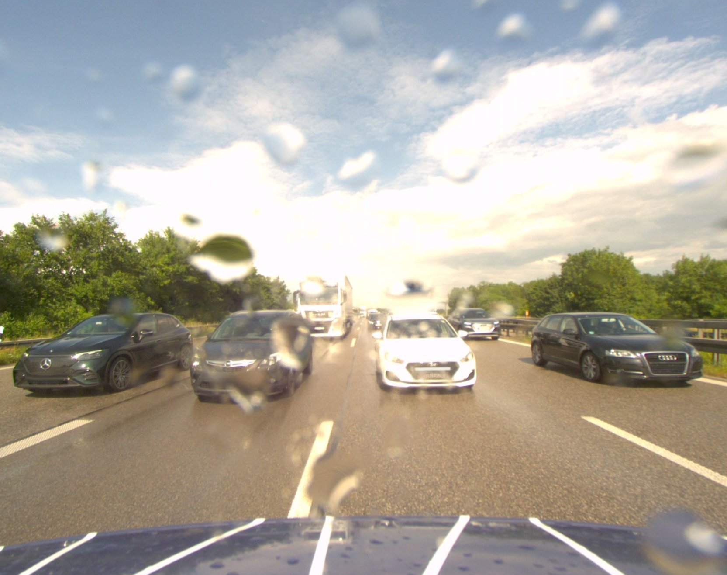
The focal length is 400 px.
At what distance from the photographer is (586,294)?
67392 mm

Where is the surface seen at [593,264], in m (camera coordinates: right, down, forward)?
(35.56, -3.27, 66.18)

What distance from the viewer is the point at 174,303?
37.4 meters

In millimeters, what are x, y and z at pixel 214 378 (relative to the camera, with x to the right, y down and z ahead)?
(-2492, 1505, 6289)

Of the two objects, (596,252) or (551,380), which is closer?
(551,380)

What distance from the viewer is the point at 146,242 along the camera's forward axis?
35542mm

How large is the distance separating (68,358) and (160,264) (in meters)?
27.2

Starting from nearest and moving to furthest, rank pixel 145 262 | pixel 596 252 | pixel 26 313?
pixel 26 313, pixel 145 262, pixel 596 252

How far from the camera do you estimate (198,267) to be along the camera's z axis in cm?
3577

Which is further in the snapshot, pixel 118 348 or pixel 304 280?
pixel 304 280

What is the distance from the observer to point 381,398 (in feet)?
24.8

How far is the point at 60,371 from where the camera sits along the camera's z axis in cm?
687

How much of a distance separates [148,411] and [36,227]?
29.6 m

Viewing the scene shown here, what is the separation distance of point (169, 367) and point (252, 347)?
4.10 metres

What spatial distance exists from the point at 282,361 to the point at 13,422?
14.7ft

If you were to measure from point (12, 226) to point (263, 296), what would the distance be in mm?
47739

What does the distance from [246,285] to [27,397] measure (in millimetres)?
49241

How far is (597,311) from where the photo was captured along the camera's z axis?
6207cm

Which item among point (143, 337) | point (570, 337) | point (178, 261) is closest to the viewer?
point (143, 337)

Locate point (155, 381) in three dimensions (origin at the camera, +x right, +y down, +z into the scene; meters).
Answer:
(-5.41, 2.42, 9.68)

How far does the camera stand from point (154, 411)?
6525 mm

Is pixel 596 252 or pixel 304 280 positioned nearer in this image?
pixel 304 280

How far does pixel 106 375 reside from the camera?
7.20 m
